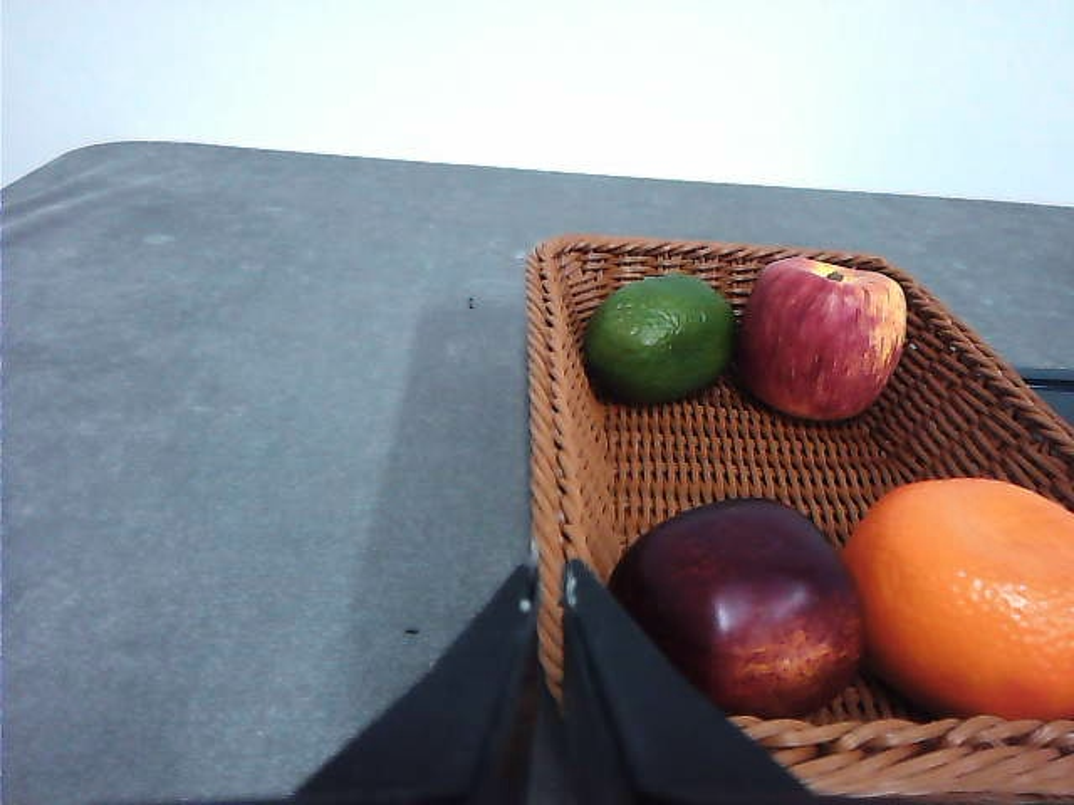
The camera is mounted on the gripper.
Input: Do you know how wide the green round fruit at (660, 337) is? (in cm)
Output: Around 7.2 centimeters.
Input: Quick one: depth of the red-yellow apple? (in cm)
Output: Around 32.6 centimeters.
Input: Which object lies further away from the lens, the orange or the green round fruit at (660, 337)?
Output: The green round fruit.
